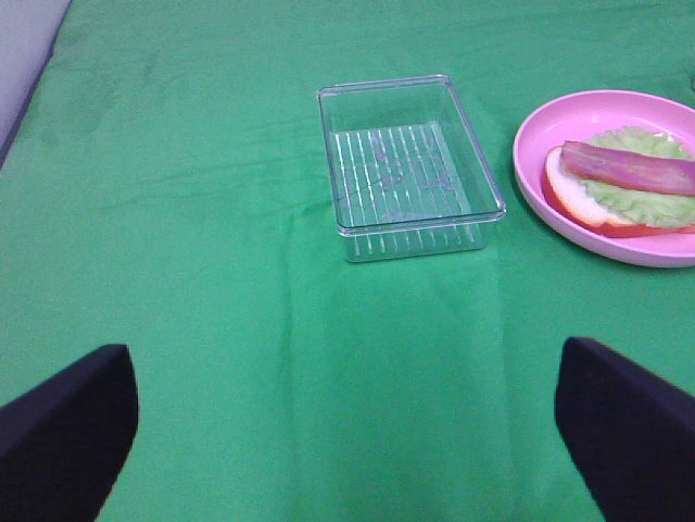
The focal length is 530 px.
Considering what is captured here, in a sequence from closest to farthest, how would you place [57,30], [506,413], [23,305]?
[506,413]
[23,305]
[57,30]

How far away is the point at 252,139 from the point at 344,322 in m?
0.238

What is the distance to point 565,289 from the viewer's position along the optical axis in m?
0.426

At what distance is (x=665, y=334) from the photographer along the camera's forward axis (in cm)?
40.0

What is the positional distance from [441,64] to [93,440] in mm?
604

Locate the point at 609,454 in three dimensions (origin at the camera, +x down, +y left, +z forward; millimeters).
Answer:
(41, -49, 101)

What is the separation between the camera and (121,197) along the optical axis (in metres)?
0.505

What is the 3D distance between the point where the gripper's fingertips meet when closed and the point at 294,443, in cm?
25.8

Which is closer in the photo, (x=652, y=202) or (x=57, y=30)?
(x=652, y=202)

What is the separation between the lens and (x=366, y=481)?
33.8 cm

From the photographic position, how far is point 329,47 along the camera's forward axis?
0.663 meters

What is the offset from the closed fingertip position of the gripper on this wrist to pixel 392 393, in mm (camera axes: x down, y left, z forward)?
(77, -33, 254)

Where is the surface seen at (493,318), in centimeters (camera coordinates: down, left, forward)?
(6.2, -11.3, 41.1)

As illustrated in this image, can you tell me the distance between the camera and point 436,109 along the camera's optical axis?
21.71 inches

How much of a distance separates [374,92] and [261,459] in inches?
13.88

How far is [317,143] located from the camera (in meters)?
0.548

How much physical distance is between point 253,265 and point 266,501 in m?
0.183

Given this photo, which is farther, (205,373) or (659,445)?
(205,373)

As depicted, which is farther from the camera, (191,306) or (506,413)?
(191,306)

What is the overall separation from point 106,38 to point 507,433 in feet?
2.130

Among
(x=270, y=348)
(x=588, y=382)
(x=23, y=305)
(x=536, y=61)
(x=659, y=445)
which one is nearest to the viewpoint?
(x=659, y=445)

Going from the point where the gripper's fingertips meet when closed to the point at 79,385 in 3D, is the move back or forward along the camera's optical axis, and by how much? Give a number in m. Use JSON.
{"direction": "back", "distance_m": 0.024}

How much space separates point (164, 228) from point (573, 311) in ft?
1.141

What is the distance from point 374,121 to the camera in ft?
1.833

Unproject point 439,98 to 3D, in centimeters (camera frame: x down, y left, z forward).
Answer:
(-14.0, -9.5, 54.1)

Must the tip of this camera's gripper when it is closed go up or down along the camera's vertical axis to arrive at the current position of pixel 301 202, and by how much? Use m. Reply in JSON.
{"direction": "up", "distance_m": 0.063}

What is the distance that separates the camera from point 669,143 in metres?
0.492
